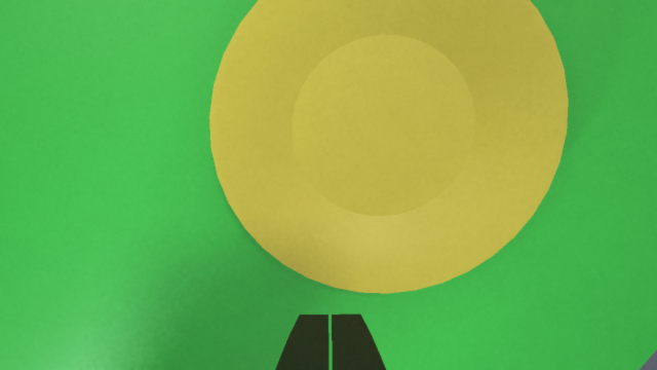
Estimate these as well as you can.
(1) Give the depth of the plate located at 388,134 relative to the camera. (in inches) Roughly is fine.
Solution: around 8 inches
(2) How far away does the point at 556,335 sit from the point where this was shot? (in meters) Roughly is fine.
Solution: around 0.23 meters
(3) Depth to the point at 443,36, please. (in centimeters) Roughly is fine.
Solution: around 18 centimeters
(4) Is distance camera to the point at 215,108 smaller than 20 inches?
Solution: yes
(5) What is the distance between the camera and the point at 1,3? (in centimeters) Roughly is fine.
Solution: around 18 centimeters
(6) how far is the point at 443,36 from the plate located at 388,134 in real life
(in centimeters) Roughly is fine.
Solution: around 5 centimeters
